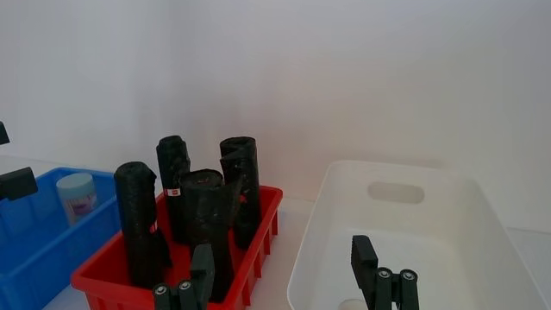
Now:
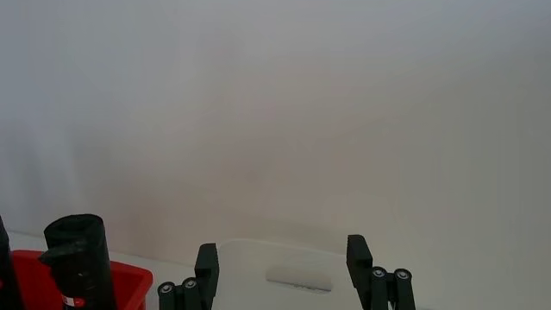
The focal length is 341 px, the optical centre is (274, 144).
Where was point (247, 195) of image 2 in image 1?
[346, 134]
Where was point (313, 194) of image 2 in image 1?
[401, 128]
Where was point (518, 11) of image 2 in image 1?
out of view
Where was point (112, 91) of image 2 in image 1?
[241, 59]
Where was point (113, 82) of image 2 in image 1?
[242, 52]
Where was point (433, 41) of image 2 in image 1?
out of view
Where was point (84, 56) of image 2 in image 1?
[221, 35]
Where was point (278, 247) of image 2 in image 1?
[377, 166]
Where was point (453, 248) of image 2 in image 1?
[529, 166]
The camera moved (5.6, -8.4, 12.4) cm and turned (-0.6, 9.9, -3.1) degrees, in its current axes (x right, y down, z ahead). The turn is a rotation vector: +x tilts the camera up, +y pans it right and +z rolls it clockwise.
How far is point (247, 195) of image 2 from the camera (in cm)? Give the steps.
Match in image 1: (346, 134)
Lens distortion: small
Corrected for the turn = (346, 134) rotated by (0.6, -9.9, 3.1) degrees = (287, 133)
Parallax in y = 133 − 195 = -62 px
Pixels from centre = 133 − 144 = -11 px
Depth = (focal length × move down − pixels from centre × move ahead) / parallax = (341 × (-8.4) − (-11) × 12.4) / (-62) = (-2864.4 − (-136.4)) / (-62) = -2728 / (-62) = 44.0 cm
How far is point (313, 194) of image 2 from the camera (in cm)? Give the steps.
Match in image 1: (401, 128)
Lens distortion: small
Corrected for the turn = (401, 128) rotated by (0.6, -9.9, 3.1) degrees = (338, 130)
Parallax in y = 130 − 194 = -64 px
Pixels from centre = 130 − 144 = -14 px
Depth = (focal length × move down − pixels from centre × move ahead) / parallax = (341 × (-8.4) − (-14) × 12.4) / (-64) = (-2864.4 − (-173.6)) / (-64) = -2690.8 / (-64) = 42.0 cm
